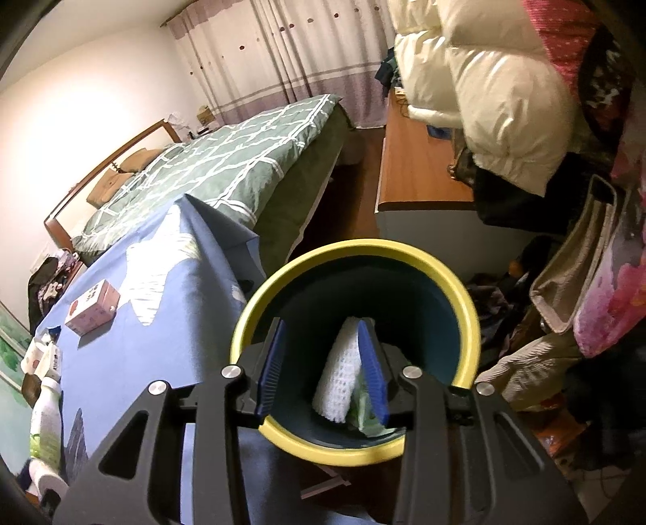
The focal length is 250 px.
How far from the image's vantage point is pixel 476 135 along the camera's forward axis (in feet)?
0.559

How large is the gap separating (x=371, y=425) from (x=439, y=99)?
41.2 centimetres

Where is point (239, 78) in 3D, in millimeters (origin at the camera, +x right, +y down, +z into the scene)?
(-996, -2303, 2316)

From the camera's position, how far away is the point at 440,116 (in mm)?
227

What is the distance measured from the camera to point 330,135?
1.504 metres

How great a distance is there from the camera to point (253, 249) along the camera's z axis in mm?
607

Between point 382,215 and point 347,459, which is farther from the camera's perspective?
point 382,215

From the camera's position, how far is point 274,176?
90.3cm

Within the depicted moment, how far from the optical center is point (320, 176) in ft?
4.374

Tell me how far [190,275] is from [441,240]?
53.2 centimetres

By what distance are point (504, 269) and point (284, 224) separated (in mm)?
815

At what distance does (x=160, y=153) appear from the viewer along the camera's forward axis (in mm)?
2021

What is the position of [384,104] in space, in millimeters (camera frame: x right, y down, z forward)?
(699, -1736, 2228)

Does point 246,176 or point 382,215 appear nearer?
point 382,215

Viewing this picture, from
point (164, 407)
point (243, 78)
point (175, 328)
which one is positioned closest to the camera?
point (164, 407)

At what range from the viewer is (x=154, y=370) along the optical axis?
181mm

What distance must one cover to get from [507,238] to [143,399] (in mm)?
660

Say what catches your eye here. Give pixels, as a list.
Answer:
- yellow-rimmed bin [355,355]
